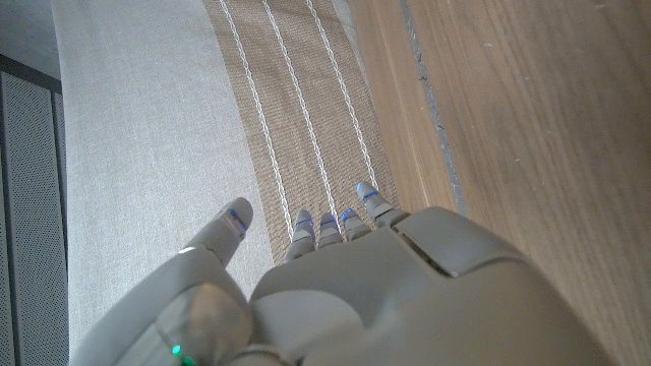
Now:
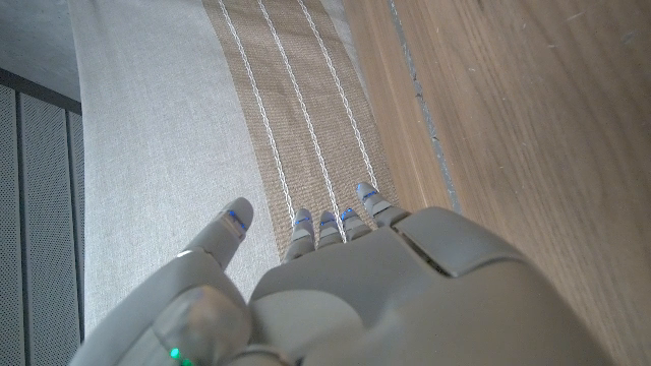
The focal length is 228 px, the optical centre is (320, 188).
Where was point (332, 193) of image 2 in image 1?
[327, 184]
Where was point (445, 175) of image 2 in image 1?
[449, 167]
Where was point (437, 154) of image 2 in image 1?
[442, 144]
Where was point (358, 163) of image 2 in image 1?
[355, 153]
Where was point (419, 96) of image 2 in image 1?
[424, 79]
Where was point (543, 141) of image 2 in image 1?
[576, 129]
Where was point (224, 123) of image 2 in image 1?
[214, 108]
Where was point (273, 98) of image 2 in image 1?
[266, 81]
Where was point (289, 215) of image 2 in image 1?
[282, 205]
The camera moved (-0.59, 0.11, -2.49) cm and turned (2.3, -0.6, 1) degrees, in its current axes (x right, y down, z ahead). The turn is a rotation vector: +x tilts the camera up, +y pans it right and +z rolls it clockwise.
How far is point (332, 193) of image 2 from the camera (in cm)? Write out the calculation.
Same point in image 1: (327, 184)
Lens distortion: small
Without the rotation = (327, 184) rotated by (-2.3, 0.6, -1) degrees = (329, 193)
Disparity in x = 329 - 332 = -3 px, too small to triangulate
Depth by eye ≈ 54.1 cm
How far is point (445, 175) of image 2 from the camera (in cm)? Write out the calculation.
Same point in image 1: (449, 167)
Lens distortion: small
Without the rotation = (449, 167) rotated by (-2.3, 0.6, -1) degrees = (451, 174)
Disparity in x = 451 - 445 = 6 px, too small to triangulate
Depth by eye ≈ 28.4 cm
